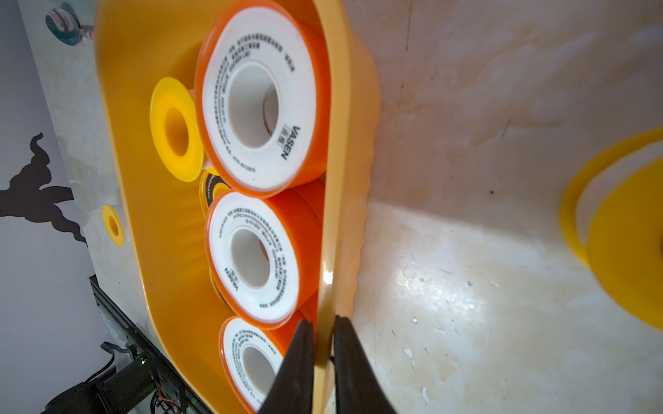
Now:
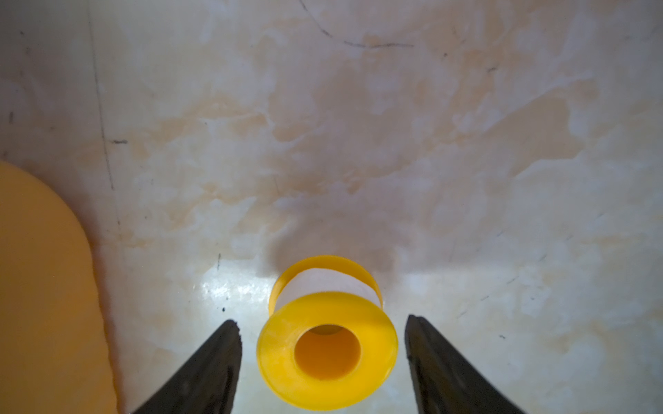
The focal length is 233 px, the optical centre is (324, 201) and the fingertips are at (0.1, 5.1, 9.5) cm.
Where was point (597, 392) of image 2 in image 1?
out of view
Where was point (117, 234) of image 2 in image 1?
[397, 99]
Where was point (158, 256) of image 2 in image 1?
[432, 123]
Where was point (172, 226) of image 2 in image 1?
[459, 86]
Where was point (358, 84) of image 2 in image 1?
out of view
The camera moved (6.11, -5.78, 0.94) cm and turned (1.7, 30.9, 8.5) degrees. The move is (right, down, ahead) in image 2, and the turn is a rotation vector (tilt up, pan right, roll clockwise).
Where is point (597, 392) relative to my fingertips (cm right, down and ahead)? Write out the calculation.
Match in image 1: out of view, so can't triangulate
Estimated depth ≈ 13.8 cm
Right of the camera ≈ 16.2 cm
Down from the camera ≈ 10.6 cm
From the fingertips = (right, down, depth) - fingertips = (16.2, 10.6, 13.8) - (0.1, 5.1, 9.5) = (16.1, 5.5, 4.3) cm
Between the fingers? no
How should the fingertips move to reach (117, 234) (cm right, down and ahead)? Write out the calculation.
Match in image 1: (397, 99)
Lens distortion: small
Corrected for the turn = (397, 99) rotated by (-1.7, -30.9, -8.5) degrees = (253, 107)
Disparity in x = 253 - 117 = 136 px
Pixels from centre = 253 - 324 = -71 px
Depth = (focal length × move right - pixels from centre × move ahead) / disparity = (233 × 6.11 - (-71) × 0.94) / 136 = (1423.63 - (-66.74)) / 136 = 1490.37 / 136 = 11.0 cm
Right of the camera = (x - centre x) × depth / focal length = (117 - 324) × 11.0 / 233 = -9.8 cm
Down from the camera = (y - centre y) × depth / focal length = (234 - 201) × 11.0 / 233 = 1.6 cm
From the fingertips = (right, down, depth) - fingertips = (-9.8, 1.6, 11.0) - (0.1, 5.1, 9.5) = (-9.9, -3.5, 1.5) cm
Between the fingers? no
